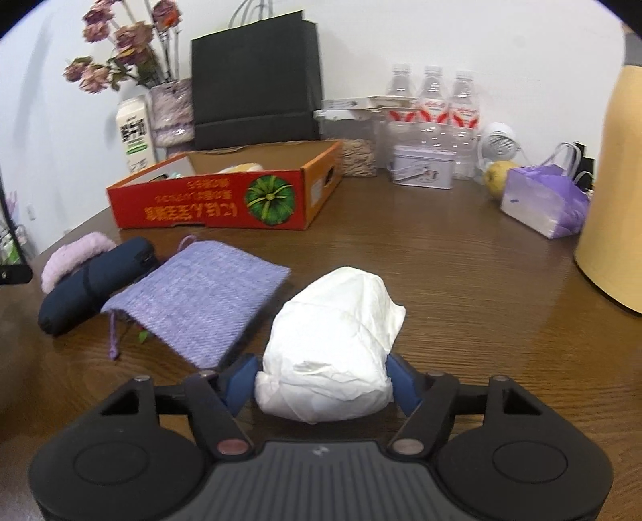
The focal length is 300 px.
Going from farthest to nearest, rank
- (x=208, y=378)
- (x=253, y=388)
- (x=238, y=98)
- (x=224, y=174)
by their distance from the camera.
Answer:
1. (x=238, y=98)
2. (x=224, y=174)
3. (x=253, y=388)
4. (x=208, y=378)

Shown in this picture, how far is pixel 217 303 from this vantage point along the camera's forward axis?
0.184 meters

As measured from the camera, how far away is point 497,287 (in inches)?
9.01

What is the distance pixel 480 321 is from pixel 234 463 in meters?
0.199

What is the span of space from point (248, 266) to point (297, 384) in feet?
0.386

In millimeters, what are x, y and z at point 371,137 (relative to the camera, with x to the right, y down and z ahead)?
(87, -265, 469)

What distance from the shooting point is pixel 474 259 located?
0.269 metres

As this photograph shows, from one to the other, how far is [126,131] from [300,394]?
675mm

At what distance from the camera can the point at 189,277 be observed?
0.193 meters

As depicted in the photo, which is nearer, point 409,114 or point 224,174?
point 224,174

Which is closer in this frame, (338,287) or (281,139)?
(338,287)

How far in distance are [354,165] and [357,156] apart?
18 millimetres

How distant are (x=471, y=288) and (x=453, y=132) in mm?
395

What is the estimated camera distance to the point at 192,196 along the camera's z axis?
12.99 inches

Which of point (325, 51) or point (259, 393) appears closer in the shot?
point (259, 393)

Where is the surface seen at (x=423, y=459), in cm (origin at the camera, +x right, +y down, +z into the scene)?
(2.2, 3.6, 5.3)

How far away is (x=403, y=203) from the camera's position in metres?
0.394

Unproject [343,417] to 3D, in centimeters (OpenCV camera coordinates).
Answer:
(0.9, 5.4, 11.8)

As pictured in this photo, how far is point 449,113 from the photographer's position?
0.449 meters

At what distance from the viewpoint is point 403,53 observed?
17.06 inches

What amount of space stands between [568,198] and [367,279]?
1.137ft

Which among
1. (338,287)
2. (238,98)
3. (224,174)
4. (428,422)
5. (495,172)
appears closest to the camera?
(428,422)

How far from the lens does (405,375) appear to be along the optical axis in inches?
4.22
